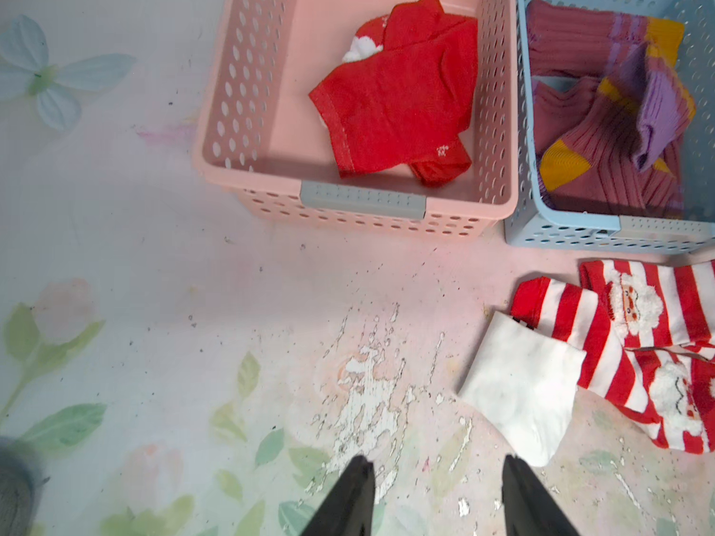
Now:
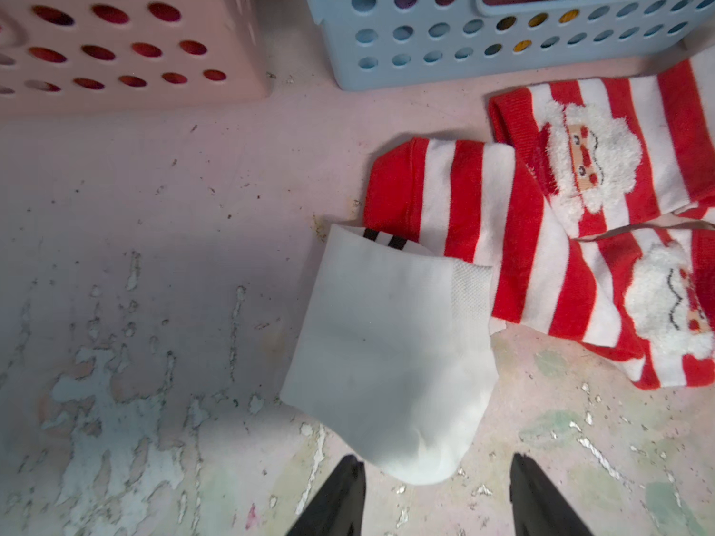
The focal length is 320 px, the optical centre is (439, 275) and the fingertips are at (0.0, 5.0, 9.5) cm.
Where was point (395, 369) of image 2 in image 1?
[525, 396]
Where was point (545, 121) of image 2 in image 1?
[610, 280]
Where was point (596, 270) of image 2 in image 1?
[635, 367]
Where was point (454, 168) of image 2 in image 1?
[563, 296]
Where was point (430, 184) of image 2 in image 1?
[547, 301]
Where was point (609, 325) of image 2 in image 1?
[641, 399]
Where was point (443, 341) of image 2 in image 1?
[554, 386]
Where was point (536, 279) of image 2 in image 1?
[601, 365]
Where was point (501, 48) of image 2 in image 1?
[594, 243]
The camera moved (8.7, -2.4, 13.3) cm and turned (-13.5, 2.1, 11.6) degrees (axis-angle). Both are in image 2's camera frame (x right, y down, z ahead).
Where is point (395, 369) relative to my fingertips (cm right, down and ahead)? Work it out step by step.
Same point in image 1: (525, 396)
Lens distortion: small
With the camera's turn undone = (525, 396) rotated by (13.5, -2.1, -11.6) degrees = (522, 298)
Disparity in x = 522 - 395 = 127 px
Pixels from centre = 522 - 439 = 83 px
Depth = (focal length * move right - pixels from centre * move ahead) / disparity = (320 * 8.7 - 83 * 13.3) / 127 = (2784 - 1103.9) / 127 = 1680.1 / 127 = 13.2 cm
Right of the camera ~ -1.8 cm
Down from the camera ~ 3.6 cm
From the fingertips = (right, down, depth) - fingertips = (-1.8, 3.6, 13.2) - (0.0, 5.0, 9.5) = (-1.8, -1.4, 3.7) cm
If I closed now, would that point be between the fingertips? no
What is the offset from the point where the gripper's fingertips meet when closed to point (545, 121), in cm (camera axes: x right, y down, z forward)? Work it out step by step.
Same point in image 1: (610, 280)
Lens distortion: small, but non-square pixels can throw off triangulation
Depth by eye ~ 17.0 cm
Right of the camera ~ 5.7 cm
Down from the camera ~ -7.7 cm
From the fingertips = (right, down, depth) - fingertips = (5.7, -7.7, 17.0) - (0.0, 5.0, 9.5) = (5.7, -12.7, 7.5) cm
If I closed now, would that point be between the fingertips? no
